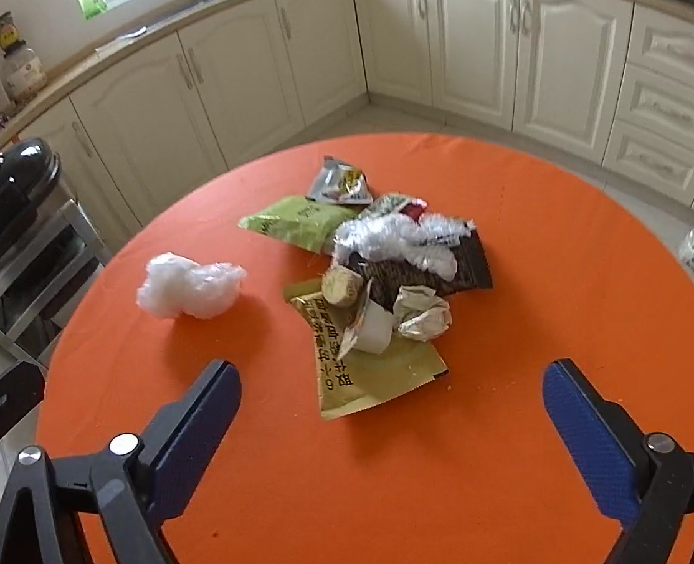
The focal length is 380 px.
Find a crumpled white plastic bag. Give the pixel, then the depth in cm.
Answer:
[189,285], 25.2 cm

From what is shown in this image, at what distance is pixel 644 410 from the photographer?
6.72 inches

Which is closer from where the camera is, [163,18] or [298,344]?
[298,344]

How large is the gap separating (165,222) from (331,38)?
4.810ft

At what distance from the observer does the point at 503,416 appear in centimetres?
19.5

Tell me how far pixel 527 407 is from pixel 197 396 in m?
0.179

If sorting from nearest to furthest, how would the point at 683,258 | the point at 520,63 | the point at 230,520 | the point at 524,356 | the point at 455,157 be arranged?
the point at 230,520
the point at 524,356
the point at 455,157
the point at 683,258
the point at 520,63

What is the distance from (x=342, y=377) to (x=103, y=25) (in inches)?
72.10

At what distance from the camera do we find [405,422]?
0.673 feet

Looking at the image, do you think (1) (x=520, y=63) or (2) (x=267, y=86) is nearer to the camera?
(1) (x=520, y=63)

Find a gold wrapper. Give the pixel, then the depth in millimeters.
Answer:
(372, 374), 214 millimeters

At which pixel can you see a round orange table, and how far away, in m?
(554,280), 0.241 m

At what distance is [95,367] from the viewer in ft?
0.866

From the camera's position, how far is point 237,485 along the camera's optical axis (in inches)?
7.75

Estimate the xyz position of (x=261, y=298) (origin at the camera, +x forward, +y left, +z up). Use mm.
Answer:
(279, 63, -13)

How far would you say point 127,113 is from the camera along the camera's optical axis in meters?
1.034

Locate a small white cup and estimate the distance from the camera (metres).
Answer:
[376,330], 0.216 metres

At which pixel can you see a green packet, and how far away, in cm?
[298,220], 28.5 cm

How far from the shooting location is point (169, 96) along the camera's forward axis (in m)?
1.109

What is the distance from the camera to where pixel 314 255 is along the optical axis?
0.296 m

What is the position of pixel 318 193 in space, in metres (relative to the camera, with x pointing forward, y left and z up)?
(0.327, 0.025, 0.076)

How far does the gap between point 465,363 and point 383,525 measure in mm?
107
